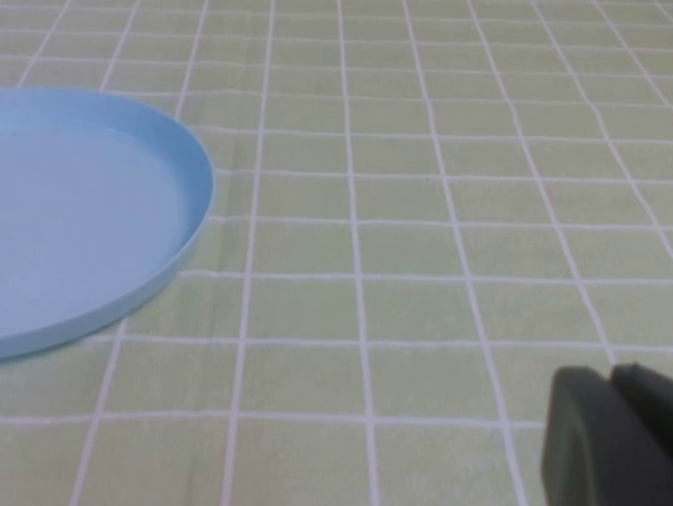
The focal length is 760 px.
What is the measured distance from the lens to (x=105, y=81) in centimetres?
46.0

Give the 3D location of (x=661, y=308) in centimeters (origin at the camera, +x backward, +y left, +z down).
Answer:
(-33.8, -14.1, 2.4)

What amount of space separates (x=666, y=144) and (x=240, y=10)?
295mm

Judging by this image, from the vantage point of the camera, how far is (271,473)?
262mm

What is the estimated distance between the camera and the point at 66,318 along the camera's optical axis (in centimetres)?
29.0

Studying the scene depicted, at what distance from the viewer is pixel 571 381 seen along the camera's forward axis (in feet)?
0.358

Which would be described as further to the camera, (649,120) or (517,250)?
(649,120)

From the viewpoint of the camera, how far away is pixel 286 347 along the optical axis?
30.7 centimetres

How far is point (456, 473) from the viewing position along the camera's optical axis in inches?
10.50

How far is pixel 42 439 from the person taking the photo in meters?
0.268

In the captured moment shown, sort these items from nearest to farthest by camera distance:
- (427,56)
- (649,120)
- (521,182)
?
1. (521,182)
2. (649,120)
3. (427,56)

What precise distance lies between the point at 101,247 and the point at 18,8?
0.269m

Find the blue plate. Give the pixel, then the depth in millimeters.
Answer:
[33, 217], 358 millimeters

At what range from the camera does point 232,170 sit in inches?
15.68

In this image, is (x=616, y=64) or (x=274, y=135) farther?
(x=616, y=64)

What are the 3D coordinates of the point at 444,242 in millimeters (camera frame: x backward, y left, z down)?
(-364, -51, -5)

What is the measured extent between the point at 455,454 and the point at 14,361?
171 millimetres

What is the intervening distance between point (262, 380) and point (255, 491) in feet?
0.159
